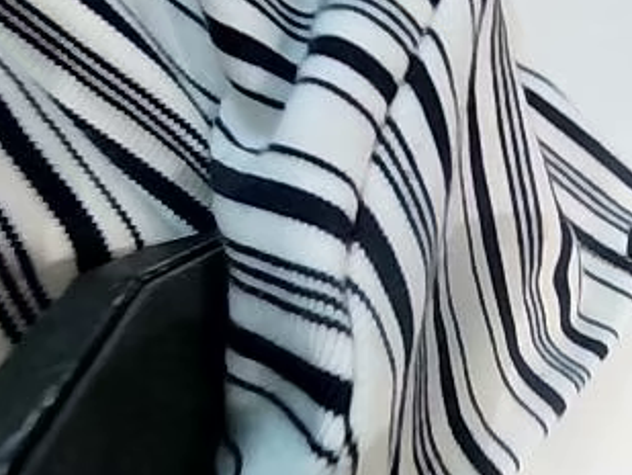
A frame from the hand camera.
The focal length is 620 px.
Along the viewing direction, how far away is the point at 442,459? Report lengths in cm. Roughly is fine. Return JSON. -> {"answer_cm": 10}
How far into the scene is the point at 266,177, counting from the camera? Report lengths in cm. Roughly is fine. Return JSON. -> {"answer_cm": 8}
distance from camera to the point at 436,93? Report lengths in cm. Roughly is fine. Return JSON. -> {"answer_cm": 9}
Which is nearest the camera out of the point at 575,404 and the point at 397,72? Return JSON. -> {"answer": "point at 397,72"}
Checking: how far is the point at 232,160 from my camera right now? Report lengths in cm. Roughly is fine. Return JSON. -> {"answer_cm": 9}
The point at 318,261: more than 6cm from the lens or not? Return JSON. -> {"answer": true}
